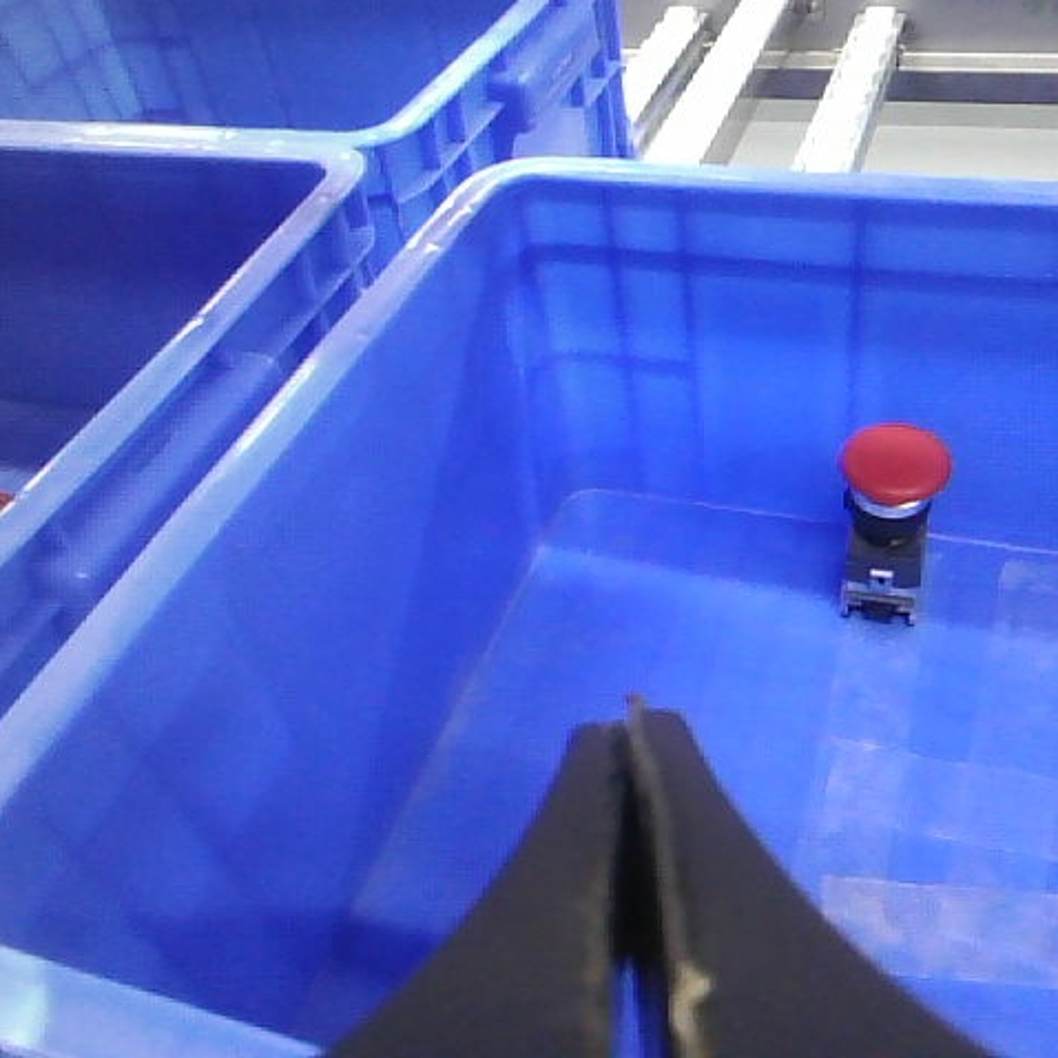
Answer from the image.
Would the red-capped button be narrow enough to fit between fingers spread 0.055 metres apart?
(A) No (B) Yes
B
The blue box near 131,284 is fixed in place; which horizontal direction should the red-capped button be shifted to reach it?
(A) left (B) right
A
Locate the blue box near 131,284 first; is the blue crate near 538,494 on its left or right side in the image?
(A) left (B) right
B
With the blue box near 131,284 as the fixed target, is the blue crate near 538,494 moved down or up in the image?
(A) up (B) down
A
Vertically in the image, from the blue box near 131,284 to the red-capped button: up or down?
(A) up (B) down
B
